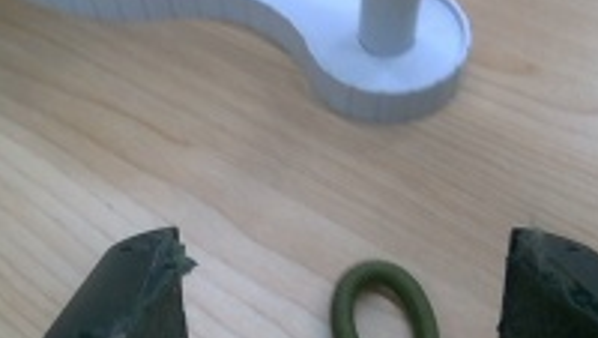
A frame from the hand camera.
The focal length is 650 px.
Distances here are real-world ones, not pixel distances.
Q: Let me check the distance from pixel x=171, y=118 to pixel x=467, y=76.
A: 0.107 metres
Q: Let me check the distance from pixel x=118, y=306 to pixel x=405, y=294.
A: 0.125 metres
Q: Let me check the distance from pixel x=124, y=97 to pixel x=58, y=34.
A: 0.045 metres
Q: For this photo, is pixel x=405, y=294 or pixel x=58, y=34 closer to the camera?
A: pixel x=405, y=294
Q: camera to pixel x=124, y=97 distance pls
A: 0.240 metres
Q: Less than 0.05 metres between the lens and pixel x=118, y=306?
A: no
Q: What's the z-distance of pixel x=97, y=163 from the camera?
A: 0.223 metres
